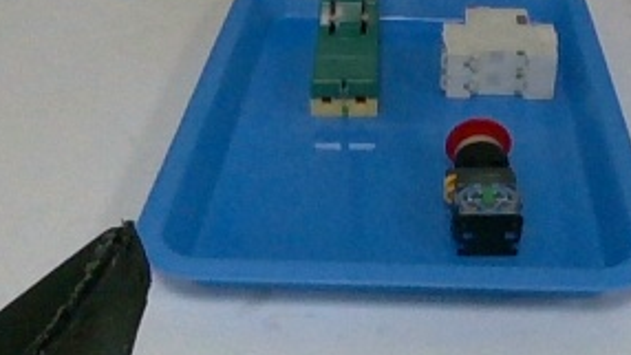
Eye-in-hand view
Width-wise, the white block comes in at 3.0 in.
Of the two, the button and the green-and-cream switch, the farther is the green-and-cream switch.
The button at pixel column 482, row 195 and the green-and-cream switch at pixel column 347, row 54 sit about 6.4 in from each other.
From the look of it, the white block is 22.9 in from the camera.
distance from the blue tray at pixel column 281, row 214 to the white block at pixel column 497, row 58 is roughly 7.0 in
